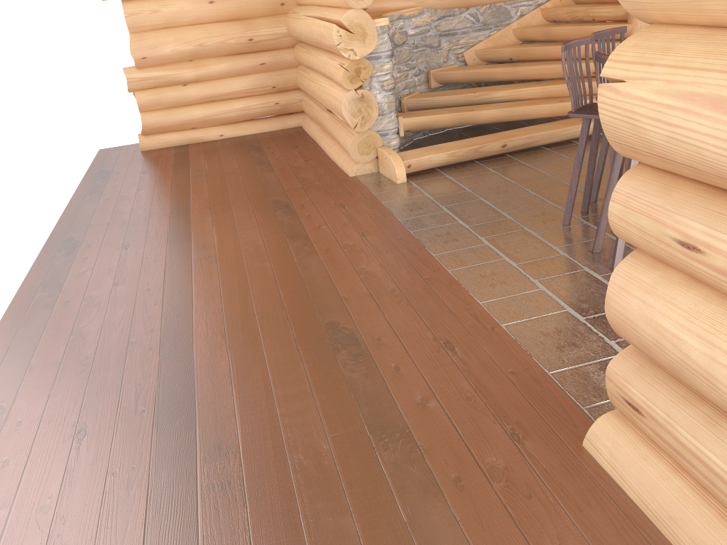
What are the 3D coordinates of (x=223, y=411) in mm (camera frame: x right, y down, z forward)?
(-699, 696, 3140)

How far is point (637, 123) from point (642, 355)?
93cm

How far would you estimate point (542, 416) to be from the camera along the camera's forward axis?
285cm

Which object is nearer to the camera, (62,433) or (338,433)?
(338,433)

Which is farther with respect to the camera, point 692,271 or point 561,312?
point 561,312

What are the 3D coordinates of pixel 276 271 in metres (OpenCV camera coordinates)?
(-0.64, -0.01, 4.63)

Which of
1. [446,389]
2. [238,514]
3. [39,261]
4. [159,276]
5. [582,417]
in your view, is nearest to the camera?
[238,514]

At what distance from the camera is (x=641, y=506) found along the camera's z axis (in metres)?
2.31

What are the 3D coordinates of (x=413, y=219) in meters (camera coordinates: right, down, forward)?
(0.42, -0.44, 5.29)

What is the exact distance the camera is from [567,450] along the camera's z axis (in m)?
2.63

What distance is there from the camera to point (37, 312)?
175 inches

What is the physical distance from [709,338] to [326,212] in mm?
4105

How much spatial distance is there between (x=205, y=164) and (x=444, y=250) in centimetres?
428

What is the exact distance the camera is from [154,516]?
255 cm

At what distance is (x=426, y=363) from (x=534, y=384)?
0.57 metres

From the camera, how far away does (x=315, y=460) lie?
2748mm

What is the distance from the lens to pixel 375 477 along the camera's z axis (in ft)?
8.56

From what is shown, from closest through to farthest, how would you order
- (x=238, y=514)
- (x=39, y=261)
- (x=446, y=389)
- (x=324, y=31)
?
1. (x=238, y=514)
2. (x=446, y=389)
3. (x=39, y=261)
4. (x=324, y=31)

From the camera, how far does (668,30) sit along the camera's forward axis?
1992 millimetres

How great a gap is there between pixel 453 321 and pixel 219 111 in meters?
6.43

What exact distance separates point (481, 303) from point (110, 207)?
4437 millimetres

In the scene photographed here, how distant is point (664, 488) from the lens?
7.37ft

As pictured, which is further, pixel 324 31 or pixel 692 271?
pixel 324 31
